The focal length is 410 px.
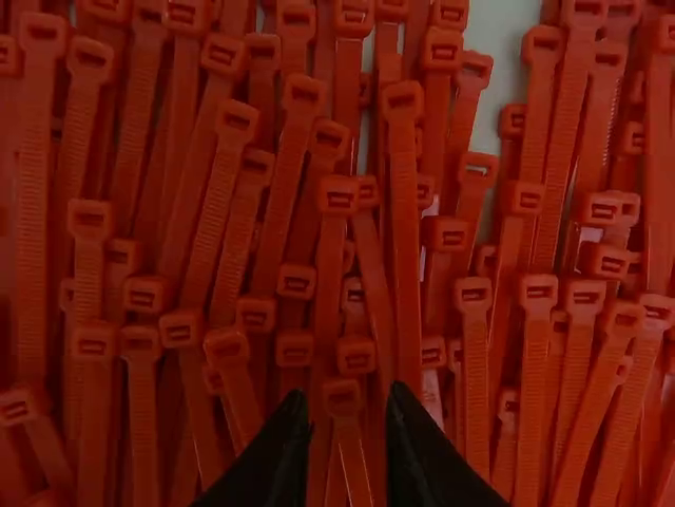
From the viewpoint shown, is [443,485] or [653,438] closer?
[443,485]

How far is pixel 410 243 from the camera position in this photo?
0.10m

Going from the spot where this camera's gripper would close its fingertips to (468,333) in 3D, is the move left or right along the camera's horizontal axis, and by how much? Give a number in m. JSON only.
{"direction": "right", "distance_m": 0.030}

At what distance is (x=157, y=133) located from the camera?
0.10 metres

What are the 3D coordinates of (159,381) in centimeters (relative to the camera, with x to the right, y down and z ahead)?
(-4.6, 3.0, 10.0)

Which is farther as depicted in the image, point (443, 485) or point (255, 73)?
point (255, 73)

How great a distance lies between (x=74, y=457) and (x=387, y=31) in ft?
0.43

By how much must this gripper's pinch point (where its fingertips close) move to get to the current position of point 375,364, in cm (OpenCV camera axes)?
(0.7, -0.8, 0.6)

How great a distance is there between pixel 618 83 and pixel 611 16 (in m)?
0.02

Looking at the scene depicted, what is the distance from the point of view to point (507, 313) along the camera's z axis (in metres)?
0.10

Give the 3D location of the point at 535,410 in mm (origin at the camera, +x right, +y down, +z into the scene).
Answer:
(48, 39, 105)

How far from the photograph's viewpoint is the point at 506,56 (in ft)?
0.35

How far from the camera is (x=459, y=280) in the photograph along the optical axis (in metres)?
0.10

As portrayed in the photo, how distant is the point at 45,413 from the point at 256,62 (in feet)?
0.32

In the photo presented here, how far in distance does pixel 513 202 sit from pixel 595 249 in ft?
0.08

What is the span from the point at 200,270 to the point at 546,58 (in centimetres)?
10.0

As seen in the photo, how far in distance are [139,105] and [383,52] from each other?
0.06 metres

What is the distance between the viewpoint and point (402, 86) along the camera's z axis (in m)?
0.10

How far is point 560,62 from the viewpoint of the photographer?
0.335ft

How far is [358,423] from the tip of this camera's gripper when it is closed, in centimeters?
0.9

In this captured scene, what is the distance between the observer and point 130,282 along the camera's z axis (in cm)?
9.4

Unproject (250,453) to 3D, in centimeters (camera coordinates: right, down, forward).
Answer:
(-1.6, 3.2, 6.7)

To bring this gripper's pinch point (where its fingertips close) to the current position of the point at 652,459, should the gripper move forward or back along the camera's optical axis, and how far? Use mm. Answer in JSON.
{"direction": "forward", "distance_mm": 18}

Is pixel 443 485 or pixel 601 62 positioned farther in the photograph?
pixel 601 62

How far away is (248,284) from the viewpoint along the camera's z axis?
0.330 feet
